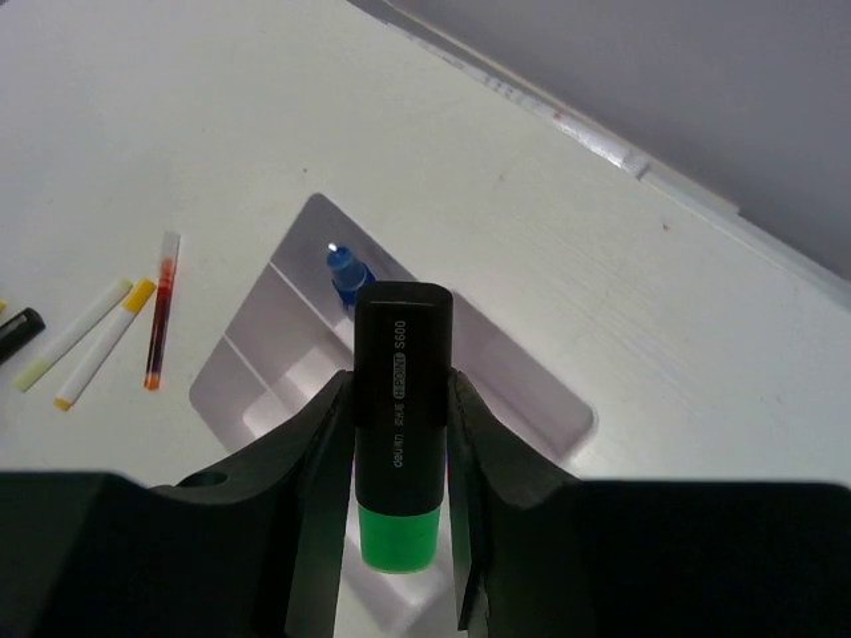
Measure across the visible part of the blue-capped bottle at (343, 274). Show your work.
Physical span ≈ 2.1 cm
Edge pixels: (331, 281), (365, 263)
Span in the image = √((365 - 331)² + (281 - 263)²) = 38 px
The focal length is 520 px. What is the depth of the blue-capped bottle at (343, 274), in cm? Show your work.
Depth = focal length × physical span / span in the image = 520 × 2.1 / 38 = 28.7 cm
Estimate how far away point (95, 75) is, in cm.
55.6
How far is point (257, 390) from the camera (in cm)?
38.3
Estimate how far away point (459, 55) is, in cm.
49.0
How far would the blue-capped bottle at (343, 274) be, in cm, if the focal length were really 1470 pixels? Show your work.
Depth = focal length × physical span / span in the image = 1470 × 2.1 / 38 = 81.2 cm
